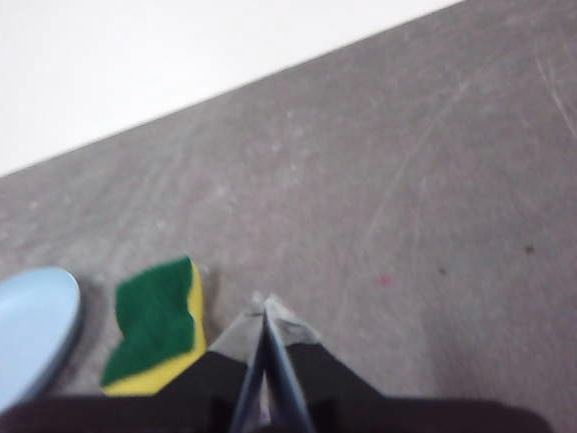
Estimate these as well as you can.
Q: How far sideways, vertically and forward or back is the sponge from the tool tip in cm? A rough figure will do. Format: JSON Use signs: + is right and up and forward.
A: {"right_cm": -8, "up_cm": -11, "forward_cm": 15}
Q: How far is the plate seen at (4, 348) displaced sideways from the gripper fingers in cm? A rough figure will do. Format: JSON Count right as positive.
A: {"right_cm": -24}
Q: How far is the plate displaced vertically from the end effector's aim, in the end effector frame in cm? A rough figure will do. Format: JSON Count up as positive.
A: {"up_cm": -18}
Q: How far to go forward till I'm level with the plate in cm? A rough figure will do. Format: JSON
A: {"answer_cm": 23}
